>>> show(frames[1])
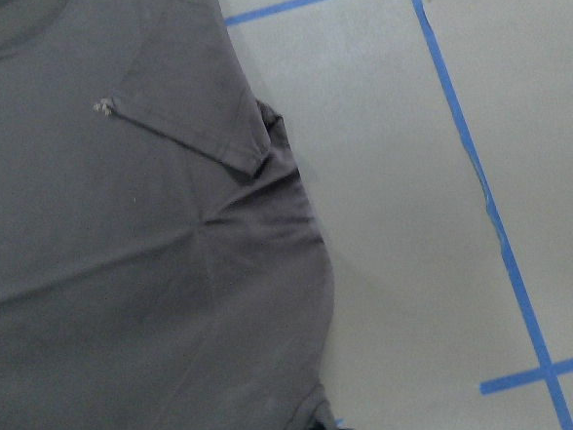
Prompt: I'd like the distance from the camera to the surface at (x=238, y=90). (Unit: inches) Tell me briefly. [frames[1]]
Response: Somewhere near 16.6 inches.

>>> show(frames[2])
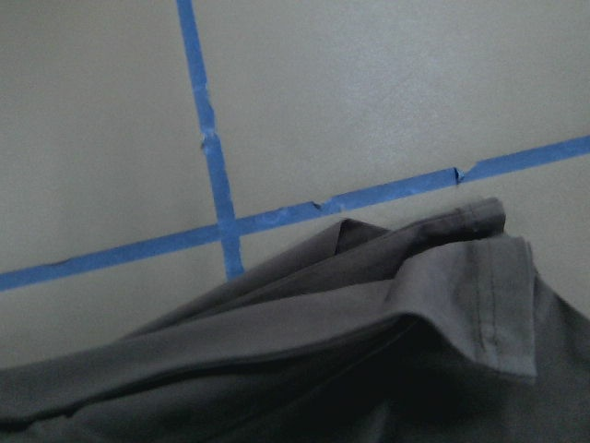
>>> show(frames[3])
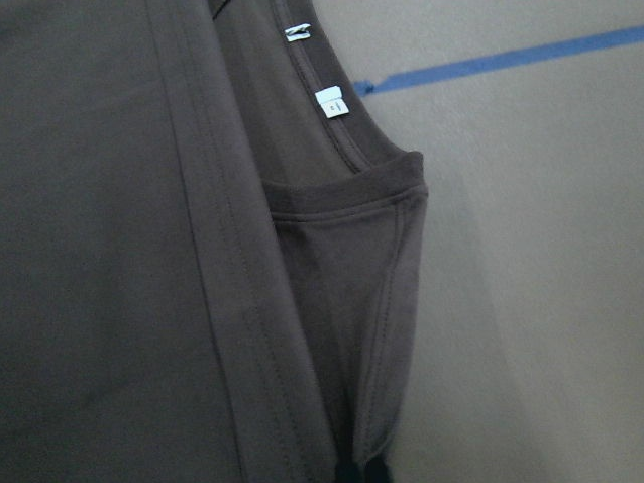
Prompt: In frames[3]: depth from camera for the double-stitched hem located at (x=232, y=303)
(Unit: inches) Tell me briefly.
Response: 8.0 inches, roughly.

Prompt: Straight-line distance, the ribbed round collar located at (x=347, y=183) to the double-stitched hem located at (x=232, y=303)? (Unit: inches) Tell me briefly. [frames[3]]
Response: They're about 3.1 inches apart.

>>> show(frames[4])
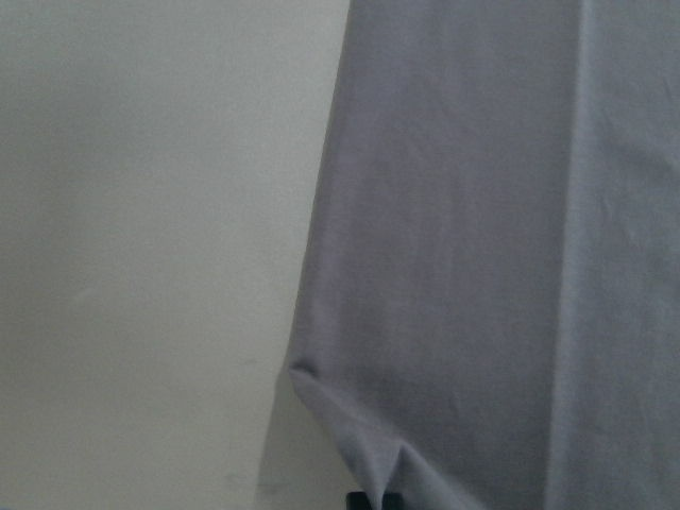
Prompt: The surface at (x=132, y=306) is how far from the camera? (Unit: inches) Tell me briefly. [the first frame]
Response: The camera is 15.2 inches from the surface at (x=132, y=306).

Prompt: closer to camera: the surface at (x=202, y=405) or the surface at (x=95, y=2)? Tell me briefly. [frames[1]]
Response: The surface at (x=202, y=405), I think.

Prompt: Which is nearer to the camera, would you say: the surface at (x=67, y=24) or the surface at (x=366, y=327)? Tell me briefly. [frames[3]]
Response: The surface at (x=366, y=327) is nearer.

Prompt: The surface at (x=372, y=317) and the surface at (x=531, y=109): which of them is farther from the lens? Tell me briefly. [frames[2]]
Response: Probably the surface at (x=531, y=109).

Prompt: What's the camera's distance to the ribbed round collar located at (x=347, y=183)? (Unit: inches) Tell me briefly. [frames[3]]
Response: Depth: 8.8 inches.

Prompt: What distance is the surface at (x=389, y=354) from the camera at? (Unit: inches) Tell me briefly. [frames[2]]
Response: Approximately 7.8 inches.

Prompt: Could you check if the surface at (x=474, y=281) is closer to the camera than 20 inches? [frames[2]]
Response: yes

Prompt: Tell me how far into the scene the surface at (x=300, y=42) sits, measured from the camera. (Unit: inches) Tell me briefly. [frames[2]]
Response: 10.4 inches, roughly.

